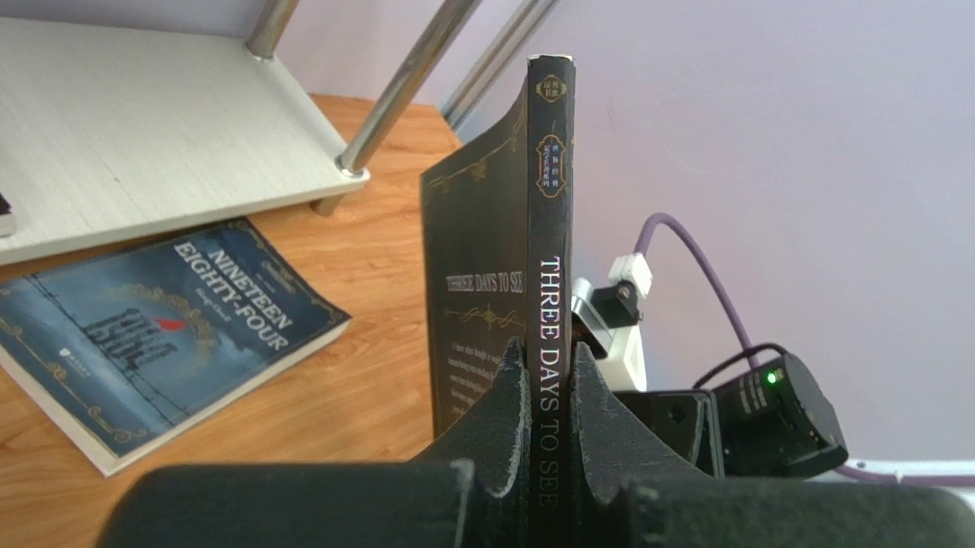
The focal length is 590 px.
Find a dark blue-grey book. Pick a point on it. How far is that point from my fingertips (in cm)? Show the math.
Where the fingertips would meet: pixel (553, 358), depth ≈ 14.9 cm
Dark blue-grey book: pixel (137, 335), depth ≈ 40.6 cm
Ahead = object depth - fingertip depth = 40.6 - 14.9 = 25.7 cm
Right of the fingertips ≈ -29.3 cm
Down from the fingertips ≈ 1.7 cm
Straight-line distance = √(ahead² + right² + down²) = √(25.7² + (-29.3)² + 1.7²) = 39.0 cm
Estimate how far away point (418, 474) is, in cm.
3.3
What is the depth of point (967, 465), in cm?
37.4
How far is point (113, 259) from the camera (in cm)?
43.0
